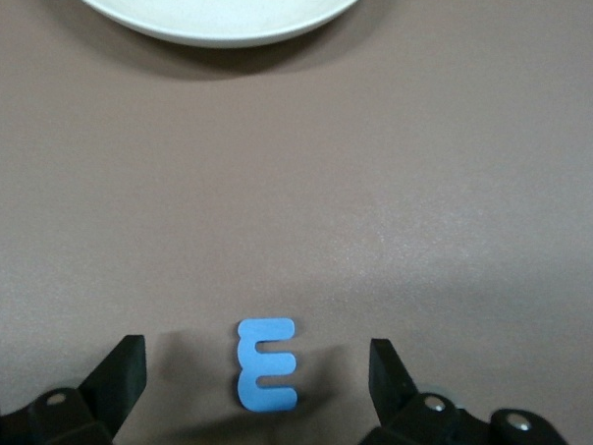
How far are the fingers' ends from the cream plate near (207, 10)? Answer in a sentence. Answer: Measured from the fingertips, the cream plate is 177 mm away.
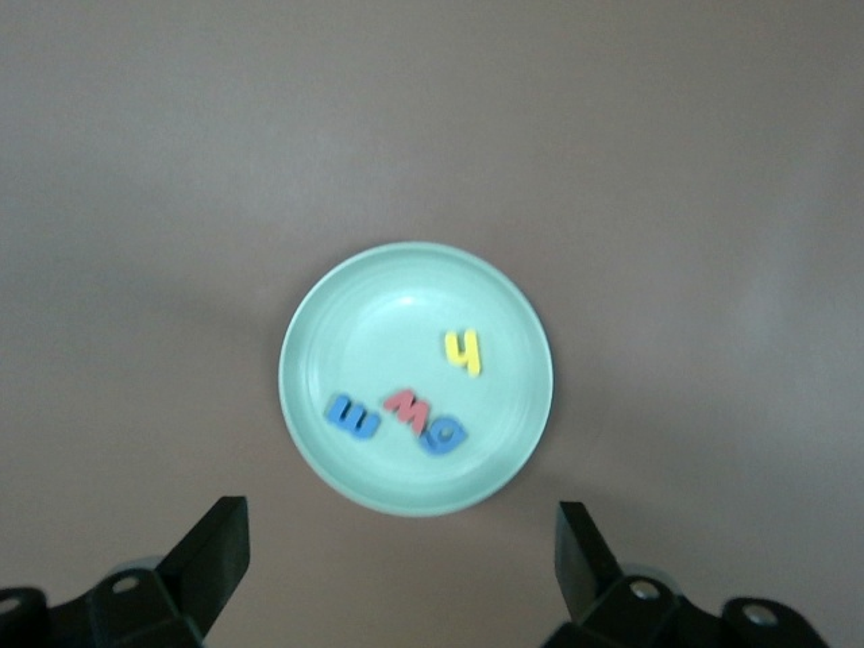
How far are the fingers' ends from the pale mint-green plastic plate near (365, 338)? Answer in a sentence. Answer: Measured from the fingertips, the pale mint-green plastic plate is 247 mm away.
